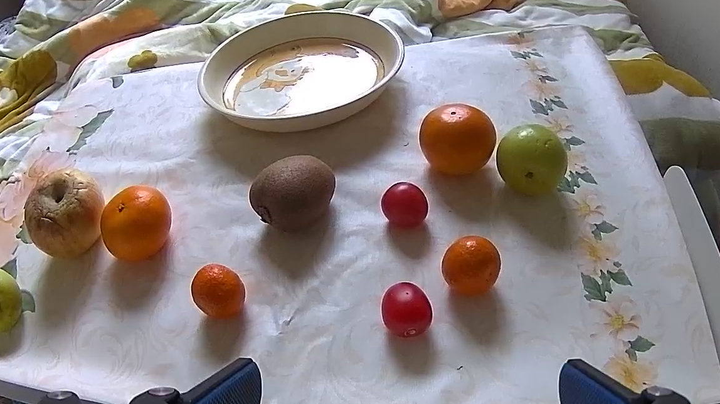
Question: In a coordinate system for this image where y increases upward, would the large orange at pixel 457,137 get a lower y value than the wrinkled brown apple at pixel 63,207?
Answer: No

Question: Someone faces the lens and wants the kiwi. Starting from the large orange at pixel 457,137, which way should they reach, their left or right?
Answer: Right

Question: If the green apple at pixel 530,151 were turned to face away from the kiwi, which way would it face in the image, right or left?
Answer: Right

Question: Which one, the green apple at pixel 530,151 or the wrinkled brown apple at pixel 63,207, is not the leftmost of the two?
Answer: The green apple

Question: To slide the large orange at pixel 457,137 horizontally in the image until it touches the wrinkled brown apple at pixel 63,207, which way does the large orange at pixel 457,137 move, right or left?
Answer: Left

